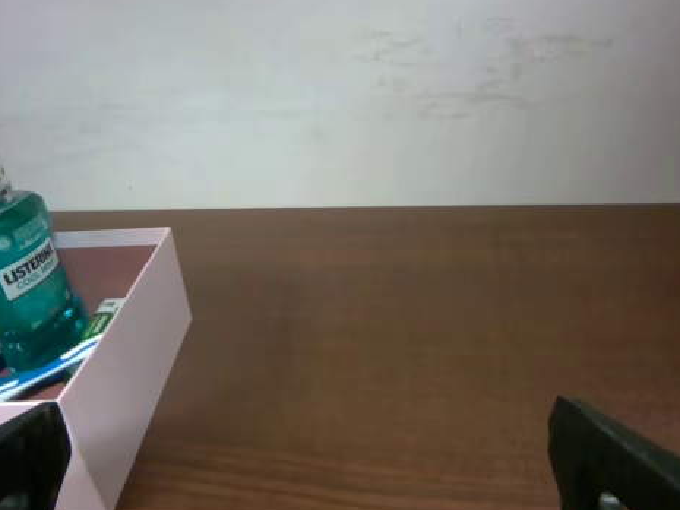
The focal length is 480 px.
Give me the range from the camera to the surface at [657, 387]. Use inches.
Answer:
13.4 in
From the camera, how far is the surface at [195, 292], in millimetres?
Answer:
462 mm
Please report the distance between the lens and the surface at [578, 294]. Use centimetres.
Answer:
44.2 cm
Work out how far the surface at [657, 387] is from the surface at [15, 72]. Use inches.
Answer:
29.7 in
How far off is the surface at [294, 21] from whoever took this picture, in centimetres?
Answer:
53.5 cm
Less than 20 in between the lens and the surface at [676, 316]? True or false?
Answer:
true
